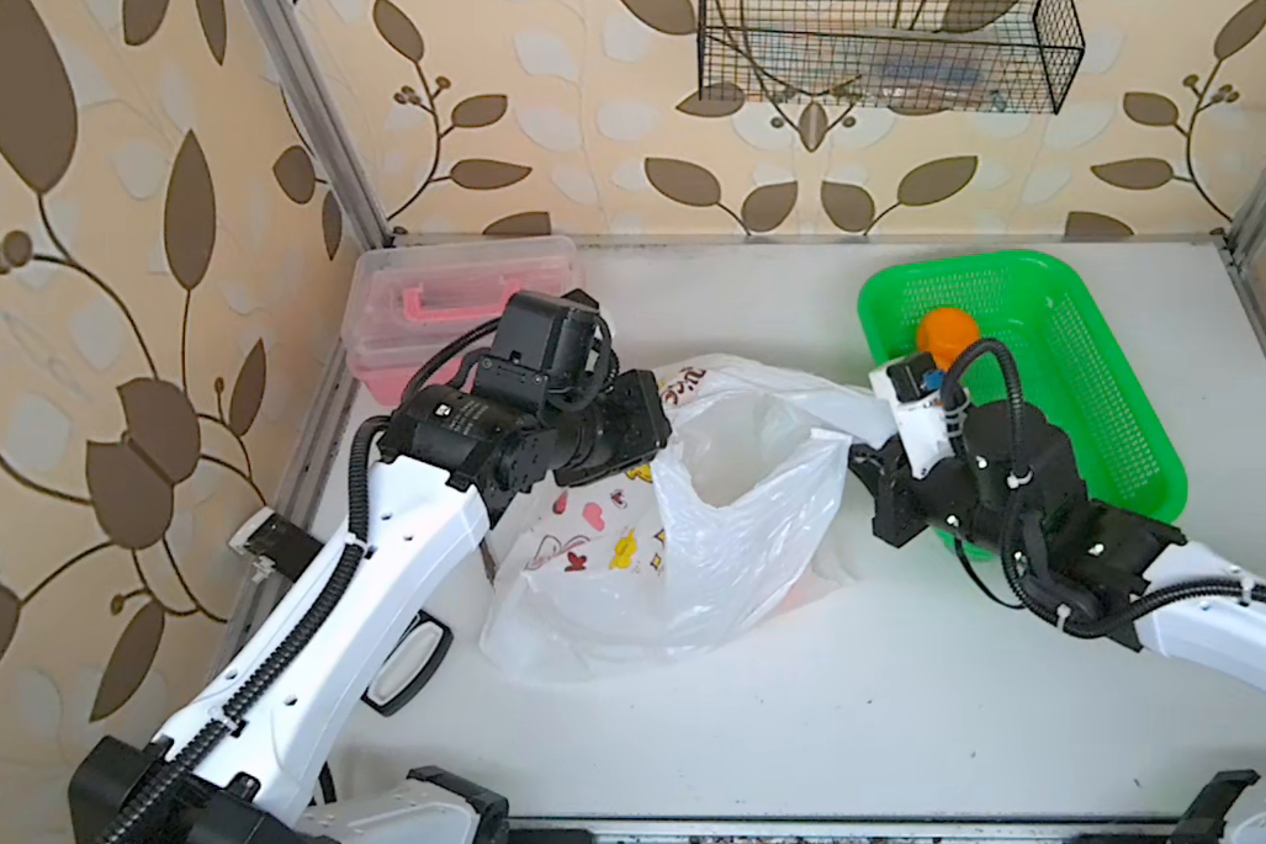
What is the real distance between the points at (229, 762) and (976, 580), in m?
0.512
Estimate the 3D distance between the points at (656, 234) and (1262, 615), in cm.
90.5
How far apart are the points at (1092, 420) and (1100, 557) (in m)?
0.444
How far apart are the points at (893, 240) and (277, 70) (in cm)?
78.7
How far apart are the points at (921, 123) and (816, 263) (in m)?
0.228
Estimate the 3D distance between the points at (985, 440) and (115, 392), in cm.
72.6
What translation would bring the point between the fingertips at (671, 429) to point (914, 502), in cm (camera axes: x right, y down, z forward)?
19.6, 4.8, -7.8
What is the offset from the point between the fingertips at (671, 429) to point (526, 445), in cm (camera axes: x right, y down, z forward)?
-6.5, -1.6, -24.1
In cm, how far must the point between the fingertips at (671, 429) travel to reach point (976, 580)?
28.0
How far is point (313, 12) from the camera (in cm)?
102.2
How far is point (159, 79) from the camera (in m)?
0.849
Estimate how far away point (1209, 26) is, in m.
1.026
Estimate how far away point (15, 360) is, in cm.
67.6
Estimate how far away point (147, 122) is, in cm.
82.5
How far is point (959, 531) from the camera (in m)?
0.679
